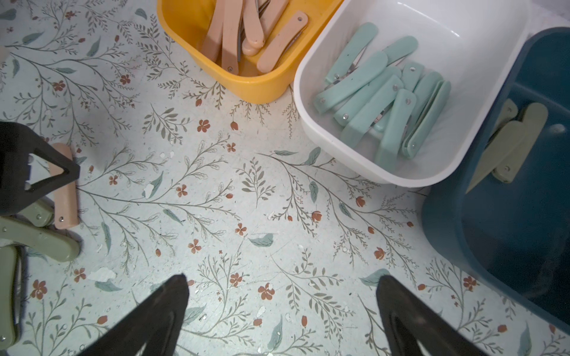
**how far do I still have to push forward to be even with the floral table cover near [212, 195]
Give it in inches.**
5.6 in

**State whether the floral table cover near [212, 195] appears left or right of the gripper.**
left

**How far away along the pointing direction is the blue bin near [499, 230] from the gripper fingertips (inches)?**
4.4 in

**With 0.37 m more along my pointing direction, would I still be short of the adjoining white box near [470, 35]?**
nope

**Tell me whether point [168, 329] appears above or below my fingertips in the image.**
below

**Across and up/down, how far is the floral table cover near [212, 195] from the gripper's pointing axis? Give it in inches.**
left by 3.4 in / down by 1.6 in

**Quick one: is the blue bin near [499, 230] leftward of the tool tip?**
nope

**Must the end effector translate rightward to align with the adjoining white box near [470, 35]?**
yep

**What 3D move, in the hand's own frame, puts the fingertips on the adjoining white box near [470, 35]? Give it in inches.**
right by 9.2 in / up by 4.8 in / forward by 9.3 in

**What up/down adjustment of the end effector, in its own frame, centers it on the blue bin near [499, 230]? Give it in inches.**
down by 2.5 in

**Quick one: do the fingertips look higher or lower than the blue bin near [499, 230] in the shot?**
lower

